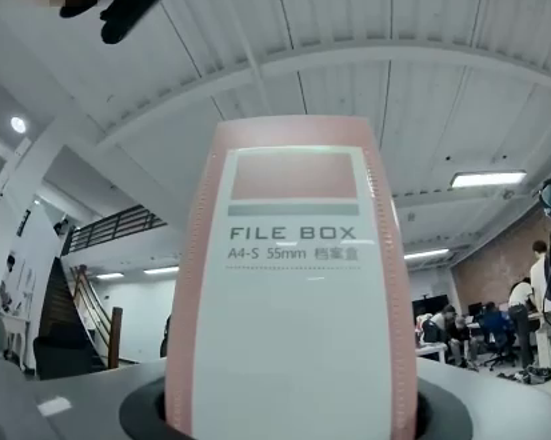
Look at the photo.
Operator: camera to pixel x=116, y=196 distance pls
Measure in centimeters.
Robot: 445.9 centimeters
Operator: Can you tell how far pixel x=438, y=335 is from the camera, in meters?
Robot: 2.071 meters
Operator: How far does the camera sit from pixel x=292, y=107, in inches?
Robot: 67.2 inches
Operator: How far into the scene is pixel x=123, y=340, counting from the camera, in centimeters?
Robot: 424.1 centimeters
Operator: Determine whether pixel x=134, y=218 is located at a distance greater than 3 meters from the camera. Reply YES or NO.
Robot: YES
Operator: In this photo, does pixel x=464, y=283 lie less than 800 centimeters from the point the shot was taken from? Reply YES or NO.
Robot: YES
